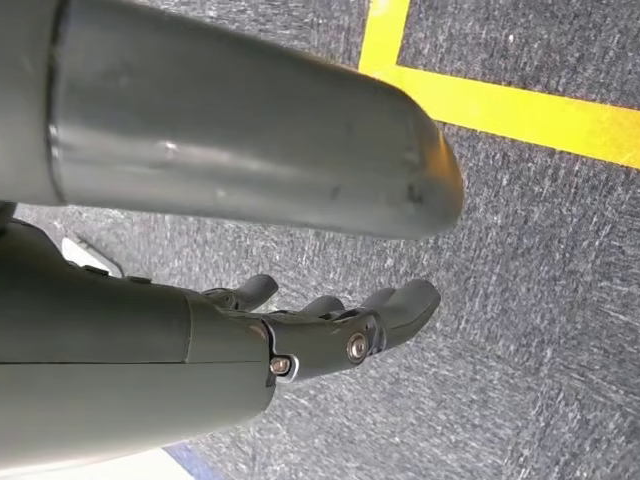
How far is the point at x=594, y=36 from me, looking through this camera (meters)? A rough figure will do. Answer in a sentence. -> The z-distance from the camera to the point at x=594, y=36 is 0.51 meters.
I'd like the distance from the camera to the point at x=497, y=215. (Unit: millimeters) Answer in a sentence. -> Seen from the camera, the point at x=497, y=215 lies at a depth of 626 millimeters.
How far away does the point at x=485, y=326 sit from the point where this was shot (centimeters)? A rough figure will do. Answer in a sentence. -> The range from the camera to the point at x=485, y=326 is 68 centimeters.
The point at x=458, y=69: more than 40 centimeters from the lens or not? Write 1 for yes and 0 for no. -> 1
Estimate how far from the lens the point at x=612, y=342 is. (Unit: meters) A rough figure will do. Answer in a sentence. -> The camera is separated from the point at x=612, y=342 by 0.58 meters.
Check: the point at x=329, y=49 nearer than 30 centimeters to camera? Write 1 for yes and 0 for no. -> 0
